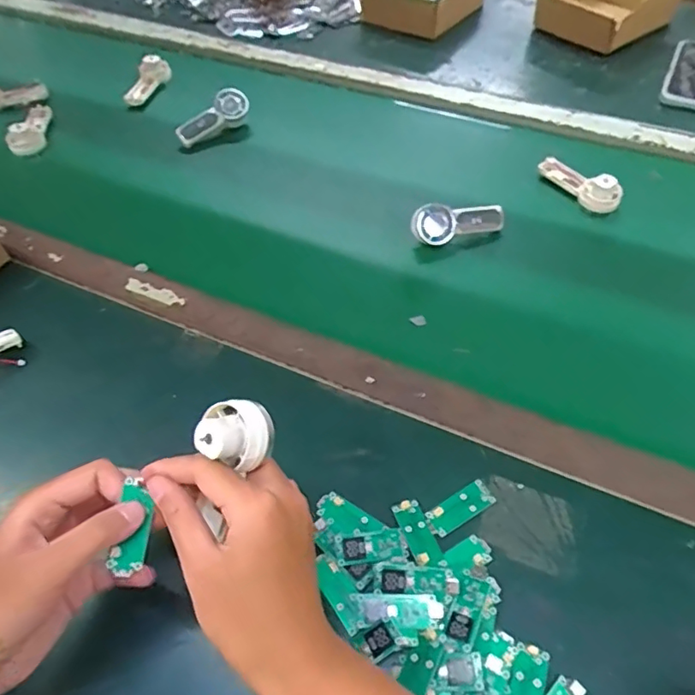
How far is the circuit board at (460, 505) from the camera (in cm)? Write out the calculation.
Edge pixels: (429, 528), (489, 490)
True size ~ 4.9 cm
Size in the image = sqrt((489 - 429)**2 + (528 - 490)**2) = 71 px
Focal length ~ 550 px
Distance from the camera = focal length * true size / size in the image = 550 * 4.9 / 71 = 38.0 cm
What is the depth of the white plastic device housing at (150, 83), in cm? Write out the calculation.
Edge pixels: (158, 55), (132, 107)
True size ~ 8.0 cm
Size in the image = sqrt((158 - 132)**2 + (107 - 55)**2) = 58 px
Distance from the camera = focal length * true size / size in the image = 550 * 8.0 / 58 = 75.9 cm
